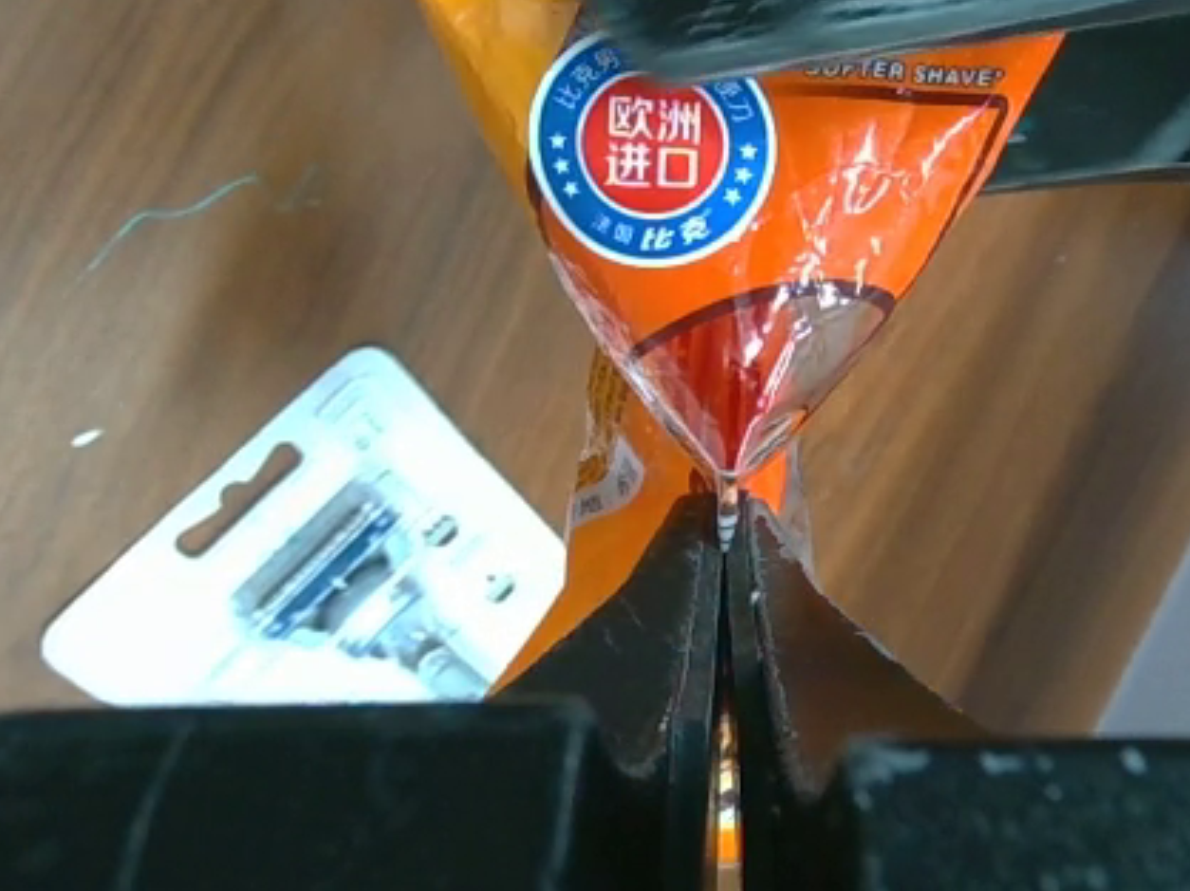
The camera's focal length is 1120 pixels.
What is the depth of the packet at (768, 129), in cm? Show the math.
True size ~ 5.5 cm
Edge pixels: (506, 172), (1031, 88)
Size in pixels = sqrt((1031 - 506)**2 + (172 - 88)**2) = 532 px
Depth = focal length * true size / size in pixels = 1120 * 5.5 / 532 = 11.6 cm
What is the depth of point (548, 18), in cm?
11.2
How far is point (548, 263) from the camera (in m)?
0.306
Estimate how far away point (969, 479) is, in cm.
46.5
